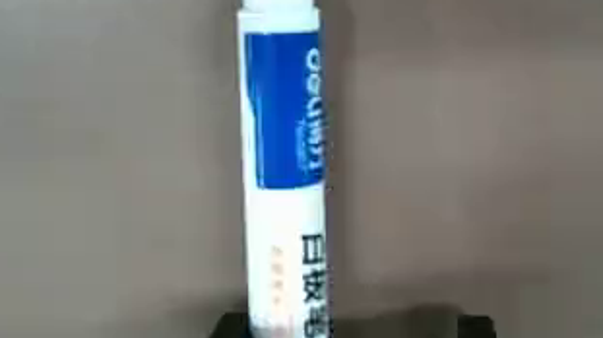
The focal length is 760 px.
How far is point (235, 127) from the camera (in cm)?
15.3
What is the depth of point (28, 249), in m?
0.16
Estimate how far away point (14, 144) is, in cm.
15.3
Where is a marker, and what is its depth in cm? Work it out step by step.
Location: (276, 20)
Edges: (244, 212), (321, 209)
Span in pixels = √((321 − 244)² + (212 − 209)²) = 77 px
Real span ≈ 1.4 cm
Distance = focal length × real span ÷ span in pixels = 760 × 1.4 ÷ 77 = 13.8 cm
